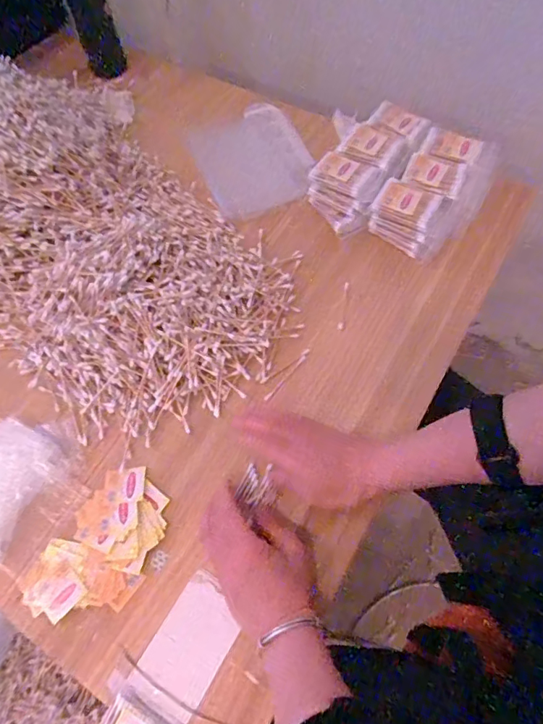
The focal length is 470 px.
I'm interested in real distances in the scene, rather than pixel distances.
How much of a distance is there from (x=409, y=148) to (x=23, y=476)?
624 millimetres

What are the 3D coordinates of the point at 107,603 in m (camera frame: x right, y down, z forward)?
(-0.157, 0.231, 0.454)

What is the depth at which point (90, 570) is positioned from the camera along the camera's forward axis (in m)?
0.46

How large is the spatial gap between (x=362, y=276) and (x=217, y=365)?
228mm

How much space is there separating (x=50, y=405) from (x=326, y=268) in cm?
38.3

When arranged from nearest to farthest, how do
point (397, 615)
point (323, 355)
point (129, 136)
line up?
1. point (397, 615)
2. point (323, 355)
3. point (129, 136)

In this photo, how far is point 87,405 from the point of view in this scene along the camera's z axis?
54.1 centimetres

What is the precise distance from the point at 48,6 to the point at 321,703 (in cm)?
98.8

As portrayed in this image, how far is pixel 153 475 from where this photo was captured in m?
0.51

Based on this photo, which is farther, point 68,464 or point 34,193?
point 34,193

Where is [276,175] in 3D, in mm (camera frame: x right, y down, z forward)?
(8, -282, 717)

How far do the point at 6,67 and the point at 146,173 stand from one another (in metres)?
0.24

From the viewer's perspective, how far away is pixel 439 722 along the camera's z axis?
11.76 inches

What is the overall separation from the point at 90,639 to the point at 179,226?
488 mm

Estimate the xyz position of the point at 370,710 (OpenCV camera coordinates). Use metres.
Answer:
(0.067, 0.235, 0.320)

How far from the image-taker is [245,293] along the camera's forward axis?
0.59m

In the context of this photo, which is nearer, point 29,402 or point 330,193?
point 29,402

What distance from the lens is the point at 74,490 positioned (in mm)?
500

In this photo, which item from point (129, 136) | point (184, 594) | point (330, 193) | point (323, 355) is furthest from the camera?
point (129, 136)

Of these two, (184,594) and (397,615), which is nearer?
(397,615)

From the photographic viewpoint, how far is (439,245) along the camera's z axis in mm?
610

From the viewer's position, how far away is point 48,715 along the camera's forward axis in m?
0.79

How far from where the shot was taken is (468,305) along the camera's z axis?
581mm
